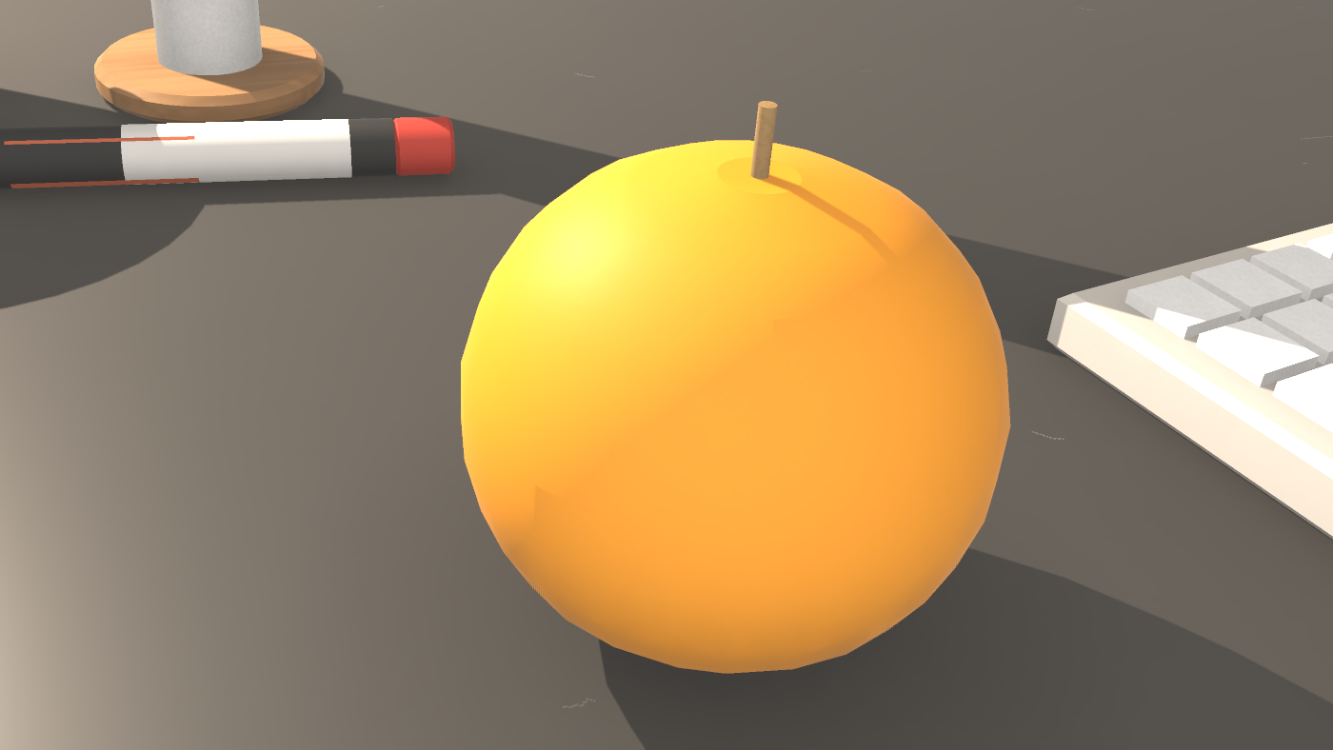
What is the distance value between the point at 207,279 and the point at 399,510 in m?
0.09

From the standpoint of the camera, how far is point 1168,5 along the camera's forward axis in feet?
1.72

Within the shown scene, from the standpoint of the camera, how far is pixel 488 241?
0.33 metres

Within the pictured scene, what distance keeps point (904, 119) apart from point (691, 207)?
23.8cm

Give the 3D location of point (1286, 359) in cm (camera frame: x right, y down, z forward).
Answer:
(12.0, -0.3, 28.0)

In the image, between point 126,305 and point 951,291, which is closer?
point 951,291

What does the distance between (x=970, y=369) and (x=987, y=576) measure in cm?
6.6

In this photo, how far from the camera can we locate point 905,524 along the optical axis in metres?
0.18

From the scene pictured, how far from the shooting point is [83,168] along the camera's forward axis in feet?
1.09

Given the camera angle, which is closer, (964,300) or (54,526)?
(964,300)

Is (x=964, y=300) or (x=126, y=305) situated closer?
(x=964, y=300)

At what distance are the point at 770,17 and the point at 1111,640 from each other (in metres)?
0.30

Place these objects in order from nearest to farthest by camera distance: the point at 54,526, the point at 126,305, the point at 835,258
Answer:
the point at 835,258 < the point at 54,526 < the point at 126,305

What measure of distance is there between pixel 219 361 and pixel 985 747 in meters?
0.16

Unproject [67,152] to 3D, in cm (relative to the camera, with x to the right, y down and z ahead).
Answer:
(-13.6, -5.1, 33.1)

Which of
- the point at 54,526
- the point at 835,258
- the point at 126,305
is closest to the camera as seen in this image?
the point at 835,258

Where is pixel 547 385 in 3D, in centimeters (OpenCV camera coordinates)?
(-1.5, 0.1, 18.5)

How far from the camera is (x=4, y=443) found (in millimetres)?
255

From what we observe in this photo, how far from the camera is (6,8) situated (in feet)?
1.42

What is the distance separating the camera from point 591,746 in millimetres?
206

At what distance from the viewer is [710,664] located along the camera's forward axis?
19.9cm

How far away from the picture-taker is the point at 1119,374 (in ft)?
0.96
